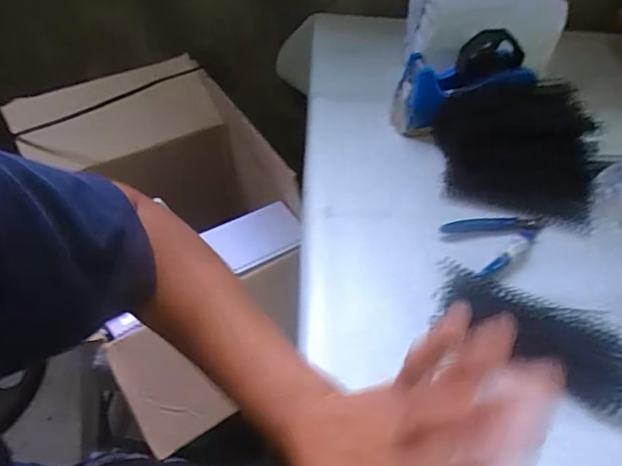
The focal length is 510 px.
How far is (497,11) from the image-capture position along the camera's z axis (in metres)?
0.659

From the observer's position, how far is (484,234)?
0.528m

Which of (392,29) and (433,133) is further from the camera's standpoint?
(392,29)

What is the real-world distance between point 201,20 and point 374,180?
2.125 feet

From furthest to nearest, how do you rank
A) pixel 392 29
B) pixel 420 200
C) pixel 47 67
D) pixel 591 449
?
pixel 47 67, pixel 392 29, pixel 420 200, pixel 591 449

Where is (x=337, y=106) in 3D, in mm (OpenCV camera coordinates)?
(35, -171, 686)

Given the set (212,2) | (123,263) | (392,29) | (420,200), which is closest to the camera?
(123,263)

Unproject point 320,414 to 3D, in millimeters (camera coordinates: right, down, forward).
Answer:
(5, 100, 279)

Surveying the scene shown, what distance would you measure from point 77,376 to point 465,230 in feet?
3.277

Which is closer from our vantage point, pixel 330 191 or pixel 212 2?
pixel 330 191

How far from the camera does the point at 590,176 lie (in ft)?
1.899

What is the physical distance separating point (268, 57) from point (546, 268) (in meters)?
0.708

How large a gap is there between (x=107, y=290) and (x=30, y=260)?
54mm

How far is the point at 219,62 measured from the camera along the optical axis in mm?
1064

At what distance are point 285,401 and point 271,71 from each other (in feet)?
2.818

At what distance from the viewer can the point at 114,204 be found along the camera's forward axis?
323mm

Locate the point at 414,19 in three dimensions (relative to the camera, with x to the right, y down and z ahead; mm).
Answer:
(141, -291, 700)

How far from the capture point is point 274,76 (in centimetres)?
103.9

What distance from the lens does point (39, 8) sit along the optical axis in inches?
42.51

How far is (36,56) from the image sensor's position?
1.124 meters

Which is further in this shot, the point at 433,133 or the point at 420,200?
the point at 433,133

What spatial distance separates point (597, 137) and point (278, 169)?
0.406 metres

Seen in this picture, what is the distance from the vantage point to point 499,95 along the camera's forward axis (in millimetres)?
596
